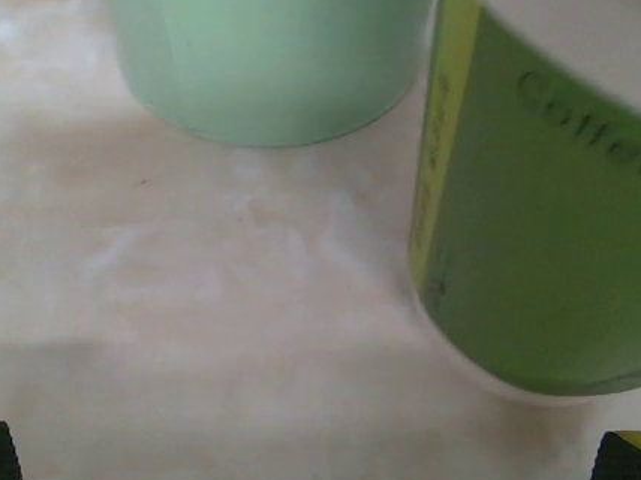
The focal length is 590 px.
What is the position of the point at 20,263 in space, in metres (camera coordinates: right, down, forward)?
(-0.080, 0.006, 0.153)

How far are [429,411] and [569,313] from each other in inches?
2.25

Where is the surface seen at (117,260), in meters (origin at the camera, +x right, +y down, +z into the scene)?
(-0.054, 0.006, 0.155)

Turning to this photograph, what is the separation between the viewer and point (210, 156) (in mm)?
176

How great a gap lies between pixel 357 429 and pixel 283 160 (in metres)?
0.082

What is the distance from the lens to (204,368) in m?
0.140

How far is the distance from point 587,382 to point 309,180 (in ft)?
0.303

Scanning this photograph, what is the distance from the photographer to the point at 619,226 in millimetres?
68

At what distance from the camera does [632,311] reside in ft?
0.268

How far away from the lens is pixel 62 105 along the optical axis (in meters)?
0.186

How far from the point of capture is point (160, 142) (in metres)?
0.178

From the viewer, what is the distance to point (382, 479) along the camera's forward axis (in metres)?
0.128

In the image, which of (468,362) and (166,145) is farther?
(166,145)

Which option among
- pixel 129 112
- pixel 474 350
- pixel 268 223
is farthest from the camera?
pixel 129 112

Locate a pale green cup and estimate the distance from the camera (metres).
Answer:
(264,6), 0.139 metres

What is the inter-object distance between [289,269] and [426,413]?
0.163 ft

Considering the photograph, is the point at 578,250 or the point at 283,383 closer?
the point at 578,250

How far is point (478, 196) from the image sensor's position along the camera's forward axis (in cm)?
8.4
